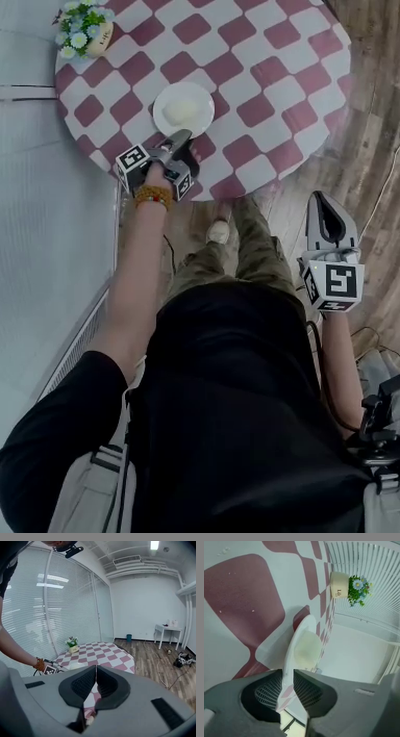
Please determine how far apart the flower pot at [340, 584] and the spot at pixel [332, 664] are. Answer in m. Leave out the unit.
2.72

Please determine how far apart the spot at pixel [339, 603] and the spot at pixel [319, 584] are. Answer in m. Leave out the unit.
0.74

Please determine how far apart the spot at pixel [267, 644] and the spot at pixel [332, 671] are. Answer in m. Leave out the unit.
2.96

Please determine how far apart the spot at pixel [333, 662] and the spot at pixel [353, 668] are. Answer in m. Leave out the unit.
0.74

